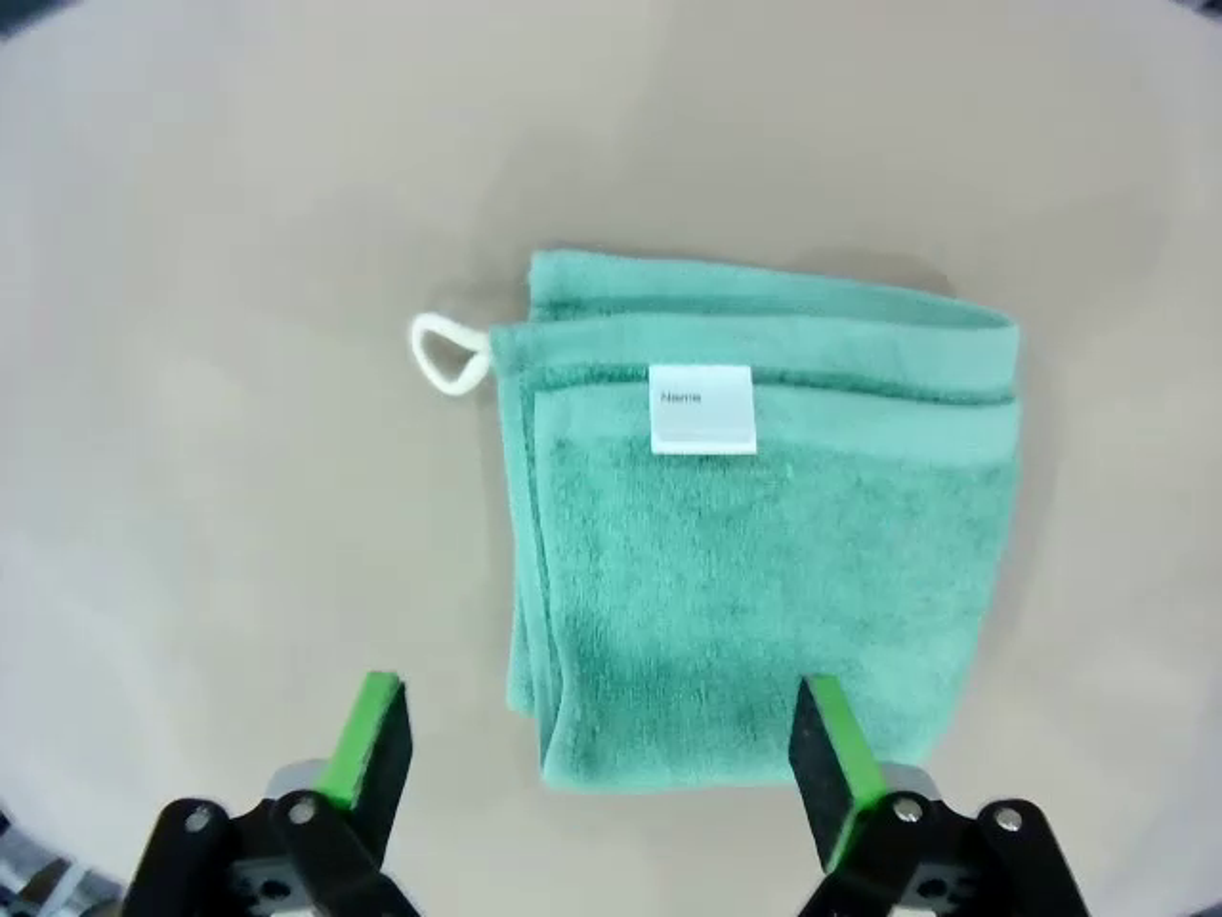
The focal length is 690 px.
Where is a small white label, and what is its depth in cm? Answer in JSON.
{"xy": [701, 405], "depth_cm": 21.4}
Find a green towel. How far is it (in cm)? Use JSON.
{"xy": [690, 583], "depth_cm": 23.5}
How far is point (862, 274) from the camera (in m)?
0.211
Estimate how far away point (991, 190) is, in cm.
19.5
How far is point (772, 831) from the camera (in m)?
0.308
